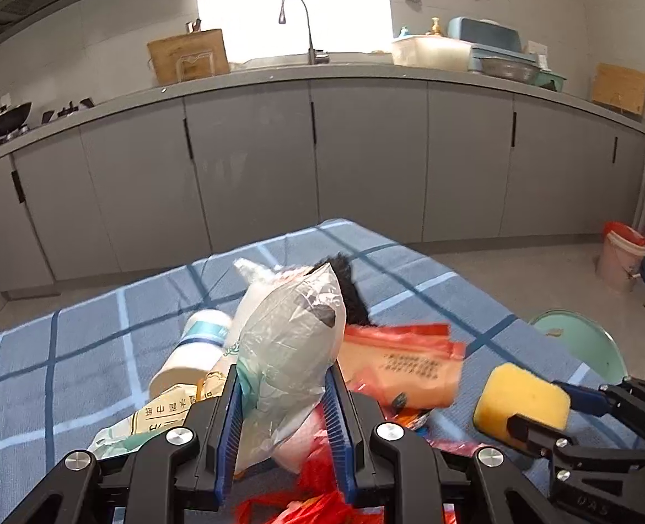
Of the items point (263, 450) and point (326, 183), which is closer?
point (263, 450)

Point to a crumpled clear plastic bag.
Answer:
(290, 337)

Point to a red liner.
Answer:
(619, 232)

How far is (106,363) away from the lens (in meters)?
0.286

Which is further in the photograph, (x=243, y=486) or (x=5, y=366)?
(x=5, y=366)

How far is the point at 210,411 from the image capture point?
8.4cm

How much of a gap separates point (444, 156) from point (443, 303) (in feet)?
3.278

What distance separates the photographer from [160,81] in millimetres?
1287

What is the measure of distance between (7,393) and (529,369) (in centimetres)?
54.8

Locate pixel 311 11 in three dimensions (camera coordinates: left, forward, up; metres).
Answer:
(0.007, 1.315, 1.204)

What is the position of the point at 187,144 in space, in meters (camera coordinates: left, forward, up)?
(0.452, 1.057, 0.414)

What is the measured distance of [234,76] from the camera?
3.161ft

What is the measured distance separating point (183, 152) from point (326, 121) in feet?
1.636

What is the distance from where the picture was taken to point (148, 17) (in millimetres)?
1191

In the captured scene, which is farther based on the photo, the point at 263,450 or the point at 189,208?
the point at 189,208

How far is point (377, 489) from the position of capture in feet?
0.204

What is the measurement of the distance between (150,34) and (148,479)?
183.9cm

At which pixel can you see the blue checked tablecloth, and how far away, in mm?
[7,366], 265 mm

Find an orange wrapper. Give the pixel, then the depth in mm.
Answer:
(403, 359), 220 mm

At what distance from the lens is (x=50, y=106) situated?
1275 millimetres

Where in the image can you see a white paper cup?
[187, 351]

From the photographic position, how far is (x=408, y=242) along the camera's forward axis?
1.365 metres
